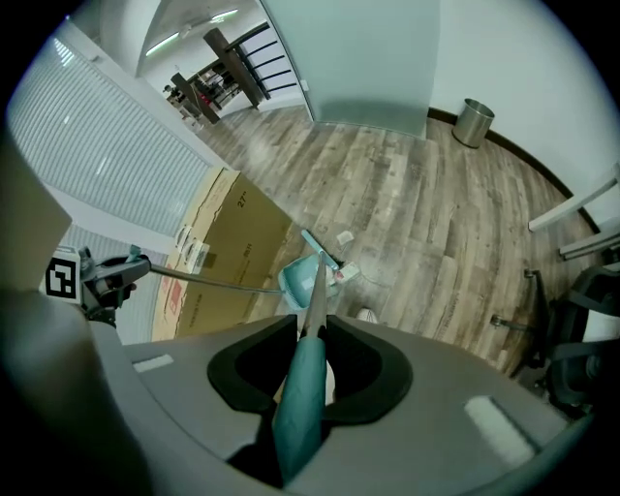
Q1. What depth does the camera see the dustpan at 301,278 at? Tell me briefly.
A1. I'd say 73 cm.

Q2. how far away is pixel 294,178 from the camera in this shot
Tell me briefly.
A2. The depth is 94 cm.

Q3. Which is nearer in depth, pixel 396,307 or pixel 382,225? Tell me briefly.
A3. That's pixel 396,307.

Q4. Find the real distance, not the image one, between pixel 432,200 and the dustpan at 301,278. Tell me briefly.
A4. Roughly 82 cm.

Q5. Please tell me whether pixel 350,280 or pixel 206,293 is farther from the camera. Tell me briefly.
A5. Probably pixel 350,280.

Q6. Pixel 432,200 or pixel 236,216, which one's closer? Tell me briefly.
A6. Pixel 236,216 is in front.

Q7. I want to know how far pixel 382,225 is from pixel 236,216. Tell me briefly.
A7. Close to 66 cm.

